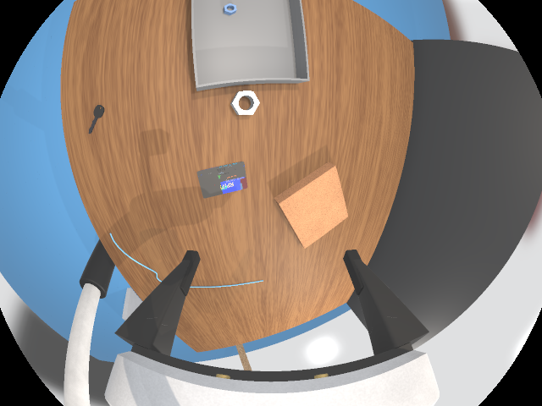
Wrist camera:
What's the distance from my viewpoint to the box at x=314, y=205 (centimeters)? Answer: About 38.7 centimeters from the camera.
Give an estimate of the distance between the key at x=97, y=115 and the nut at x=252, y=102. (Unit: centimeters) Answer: Around 26.7 centimeters.
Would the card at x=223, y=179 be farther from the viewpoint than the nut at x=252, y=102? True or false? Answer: True.
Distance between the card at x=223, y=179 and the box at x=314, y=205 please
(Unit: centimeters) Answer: Looks like 20.1 centimeters.
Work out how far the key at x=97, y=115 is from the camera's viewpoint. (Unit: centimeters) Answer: 17.1 centimeters or so.
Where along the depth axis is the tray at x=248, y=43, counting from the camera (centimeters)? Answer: Looks like 21.2 centimeters.
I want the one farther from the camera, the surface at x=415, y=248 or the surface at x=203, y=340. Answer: The farther one is the surface at x=203, y=340.
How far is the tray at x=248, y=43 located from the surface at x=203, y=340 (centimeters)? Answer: About 96.3 centimeters.
